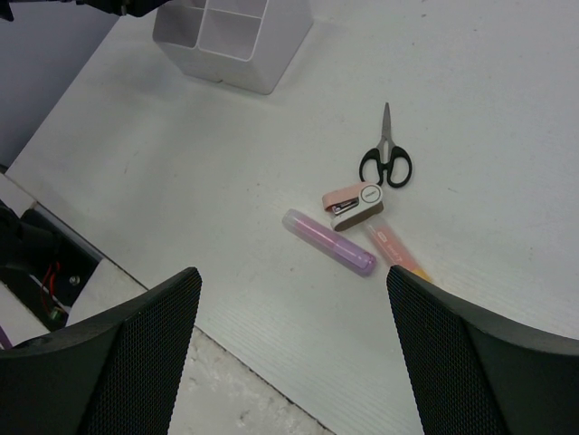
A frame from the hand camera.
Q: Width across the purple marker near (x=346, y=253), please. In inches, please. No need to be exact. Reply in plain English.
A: The estimated width of the purple marker near (x=346, y=253) is 1 inch.
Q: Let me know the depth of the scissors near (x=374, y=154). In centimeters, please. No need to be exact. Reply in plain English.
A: The scissors near (x=374, y=154) appears at a camera distance of 42 centimeters.
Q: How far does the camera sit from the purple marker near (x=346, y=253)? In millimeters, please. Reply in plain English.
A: Seen from the camera, the purple marker near (x=346, y=253) lies at a depth of 375 millimeters.
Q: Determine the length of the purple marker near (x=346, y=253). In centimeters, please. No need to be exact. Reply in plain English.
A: In real life, the purple marker near (x=346, y=253) is about 12 centimeters long.
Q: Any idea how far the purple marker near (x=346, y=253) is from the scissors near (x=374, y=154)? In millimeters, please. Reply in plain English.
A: The Euclidean distance from the purple marker near (x=346, y=253) to the scissors near (x=374, y=154) measures 125 millimeters.
